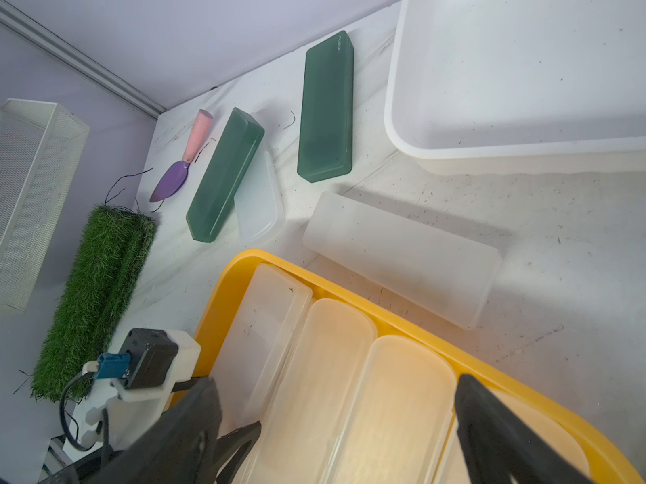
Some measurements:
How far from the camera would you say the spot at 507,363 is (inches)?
8.4 inches, roughly.

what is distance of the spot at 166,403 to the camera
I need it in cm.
Depth: 25.8 centimetres.

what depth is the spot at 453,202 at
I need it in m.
It's 0.265 metres away.

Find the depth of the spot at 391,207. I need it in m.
I'd estimate 0.300 metres.

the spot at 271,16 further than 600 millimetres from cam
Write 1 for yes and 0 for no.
0

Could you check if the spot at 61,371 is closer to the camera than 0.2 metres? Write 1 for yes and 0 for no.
0

